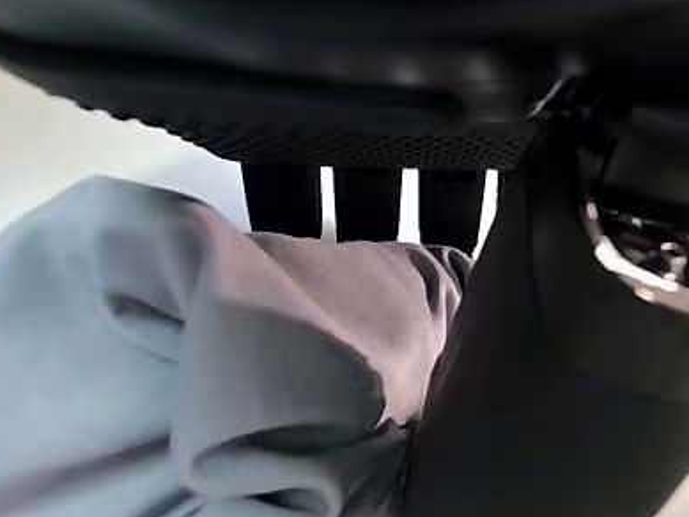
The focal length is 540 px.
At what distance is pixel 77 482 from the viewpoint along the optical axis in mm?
113

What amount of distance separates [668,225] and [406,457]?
0.204ft

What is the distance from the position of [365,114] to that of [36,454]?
9.6 cm

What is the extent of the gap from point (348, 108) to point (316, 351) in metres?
0.049

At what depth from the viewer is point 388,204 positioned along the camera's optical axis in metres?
0.133

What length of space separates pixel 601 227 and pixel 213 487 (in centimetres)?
7.8

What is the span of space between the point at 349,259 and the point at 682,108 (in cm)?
7.1

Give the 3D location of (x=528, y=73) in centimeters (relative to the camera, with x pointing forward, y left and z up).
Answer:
(6.0, -2.1, 2.1)

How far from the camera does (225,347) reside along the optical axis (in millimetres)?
98

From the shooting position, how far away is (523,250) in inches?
2.77

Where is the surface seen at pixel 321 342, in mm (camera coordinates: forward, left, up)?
(100, 4, -16)

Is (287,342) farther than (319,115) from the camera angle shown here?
Yes

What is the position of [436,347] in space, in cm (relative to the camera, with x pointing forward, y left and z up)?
(11.1, -1.9, -1.9)

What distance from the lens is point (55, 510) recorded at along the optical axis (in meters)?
0.112

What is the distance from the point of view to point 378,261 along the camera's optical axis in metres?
0.117

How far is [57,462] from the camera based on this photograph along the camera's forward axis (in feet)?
0.373

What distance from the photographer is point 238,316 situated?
3.87 inches

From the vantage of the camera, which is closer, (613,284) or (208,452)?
(613,284)

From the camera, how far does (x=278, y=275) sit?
0.339 feet

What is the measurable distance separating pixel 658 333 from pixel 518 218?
23 millimetres

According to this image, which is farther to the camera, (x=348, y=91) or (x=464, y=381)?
(x=464, y=381)
